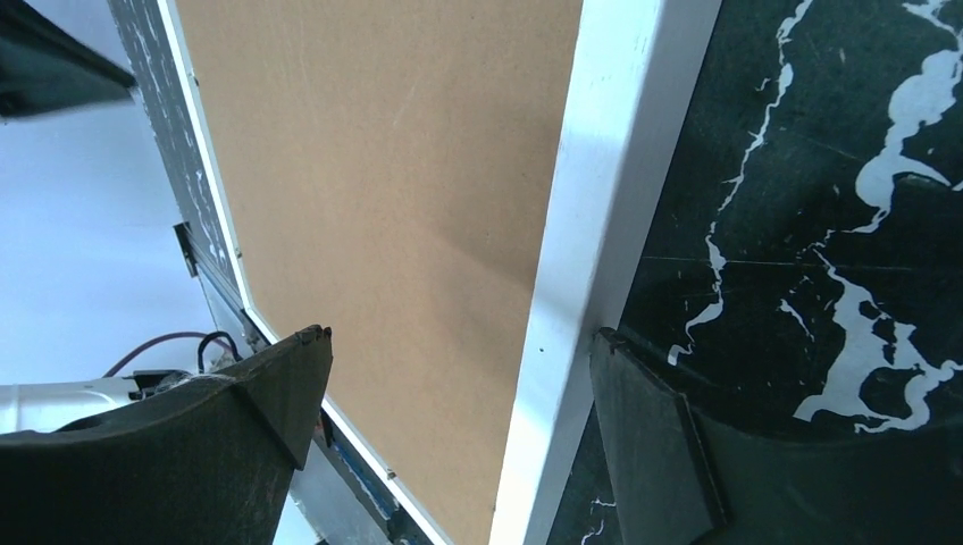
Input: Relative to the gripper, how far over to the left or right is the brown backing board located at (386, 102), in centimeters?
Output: Left: 2.7 cm.
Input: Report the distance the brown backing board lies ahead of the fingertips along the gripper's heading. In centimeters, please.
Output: Around 8.6 cm.
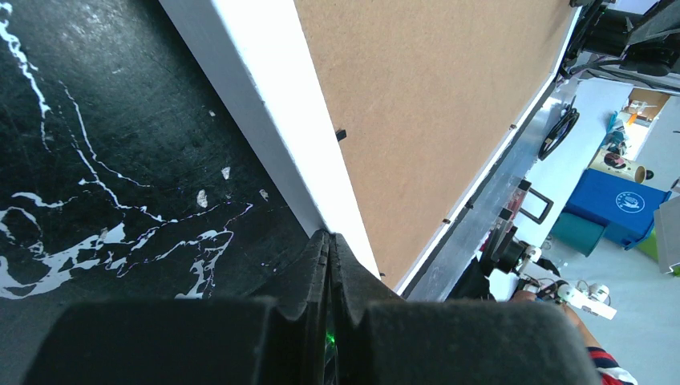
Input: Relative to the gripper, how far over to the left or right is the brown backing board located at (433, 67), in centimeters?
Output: Right: 5.0 cm.
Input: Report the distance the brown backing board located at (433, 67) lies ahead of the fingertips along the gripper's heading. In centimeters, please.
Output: Around 6.9 cm.
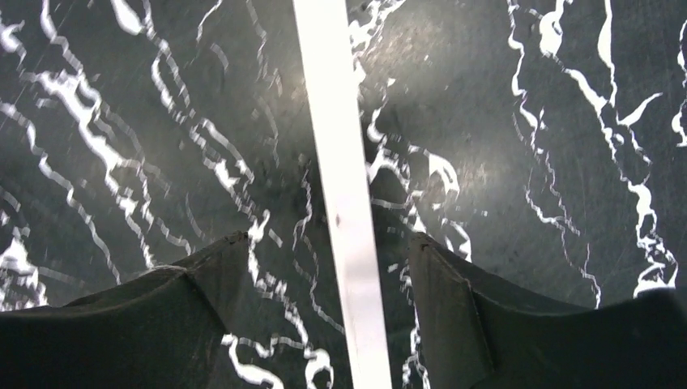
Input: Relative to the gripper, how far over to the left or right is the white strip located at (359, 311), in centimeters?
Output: Right: 1.8 cm.
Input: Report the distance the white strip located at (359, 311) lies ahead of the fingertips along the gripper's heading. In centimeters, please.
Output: Around 0.6 cm.
